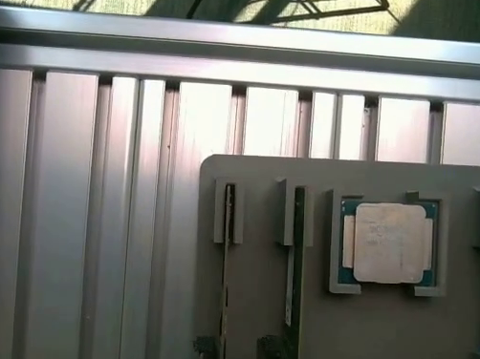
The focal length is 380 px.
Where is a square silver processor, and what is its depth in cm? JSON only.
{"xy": [389, 250], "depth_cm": 20.2}
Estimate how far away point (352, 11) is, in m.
1.045
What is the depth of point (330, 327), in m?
0.214
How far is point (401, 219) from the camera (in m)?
0.202
